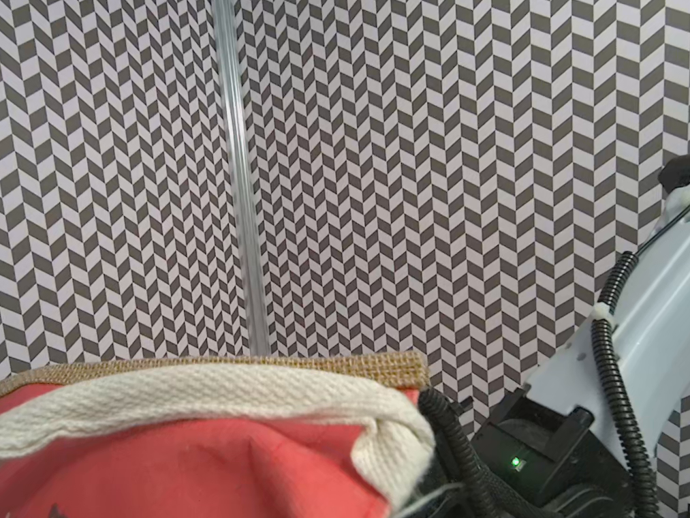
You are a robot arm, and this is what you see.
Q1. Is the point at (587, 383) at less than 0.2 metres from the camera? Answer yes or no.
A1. no

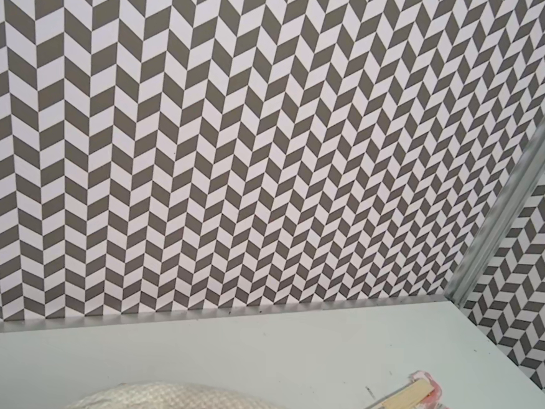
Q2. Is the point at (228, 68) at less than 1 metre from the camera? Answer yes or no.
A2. yes

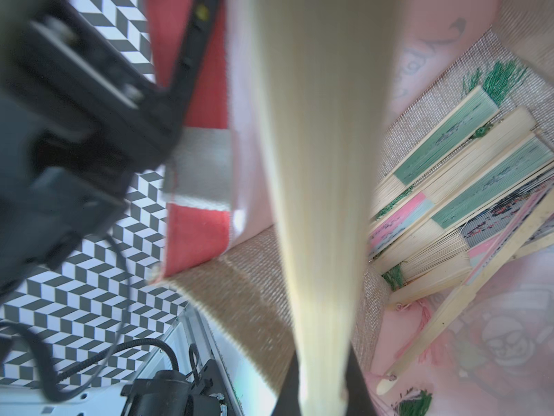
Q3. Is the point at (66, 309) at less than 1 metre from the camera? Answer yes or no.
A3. yes

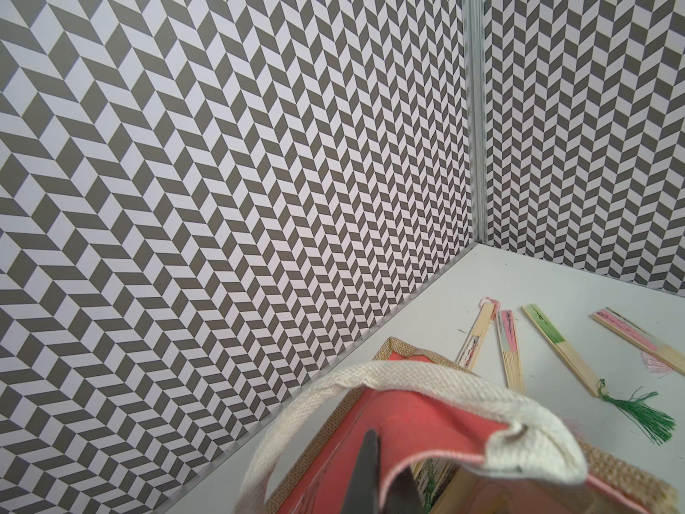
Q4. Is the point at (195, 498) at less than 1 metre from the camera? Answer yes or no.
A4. yes

